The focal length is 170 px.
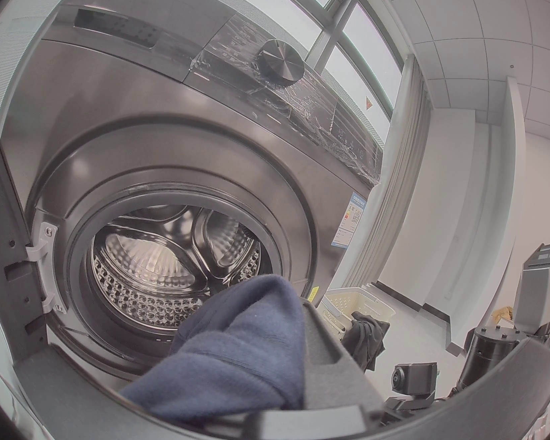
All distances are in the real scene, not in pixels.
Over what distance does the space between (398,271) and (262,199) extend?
2437 mm

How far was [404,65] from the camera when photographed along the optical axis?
1.240m

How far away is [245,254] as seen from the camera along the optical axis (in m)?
0.603

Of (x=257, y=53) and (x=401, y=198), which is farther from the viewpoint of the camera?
(x=401, y=198)

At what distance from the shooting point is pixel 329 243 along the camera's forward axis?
1.027 feet

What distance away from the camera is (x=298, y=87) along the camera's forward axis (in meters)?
0.180

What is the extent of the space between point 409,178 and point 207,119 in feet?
7.665

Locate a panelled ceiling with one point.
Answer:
(473, 19)

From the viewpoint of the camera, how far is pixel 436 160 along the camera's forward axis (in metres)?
1.716

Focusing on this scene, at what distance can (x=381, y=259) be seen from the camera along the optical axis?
190.9 centimetres

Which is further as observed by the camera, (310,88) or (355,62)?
(355,62)

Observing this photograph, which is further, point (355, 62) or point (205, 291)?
point (355, 62)

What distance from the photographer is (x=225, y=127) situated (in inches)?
6.47

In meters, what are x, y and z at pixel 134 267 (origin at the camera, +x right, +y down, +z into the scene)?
(-0.394, 0.138, 0.407)

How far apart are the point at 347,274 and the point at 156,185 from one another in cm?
159.9

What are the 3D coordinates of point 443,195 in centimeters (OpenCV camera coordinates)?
(214.4, -27.5, 161.2)

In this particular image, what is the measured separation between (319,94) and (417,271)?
2.429 m

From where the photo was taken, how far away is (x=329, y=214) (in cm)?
28.5
